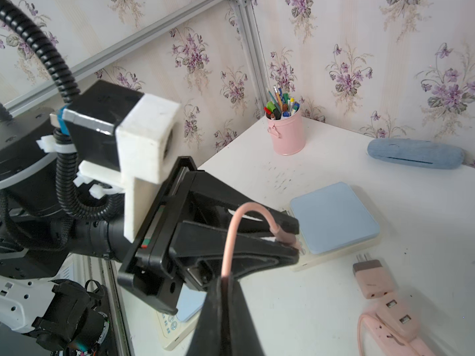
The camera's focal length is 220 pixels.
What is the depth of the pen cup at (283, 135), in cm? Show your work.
Actual size ≈ 8.7 cm
Edge pixels: (271, 139), (303, 130)
Size in the image = √((303 - 271)² + (139 - 130)²) = 33 px
Distance = focal length · actual size / size in the image = 220 · 8.7 / 33 = 58.0 cm
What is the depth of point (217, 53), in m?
0.725
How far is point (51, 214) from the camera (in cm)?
16.5
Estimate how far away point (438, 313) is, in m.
0.312
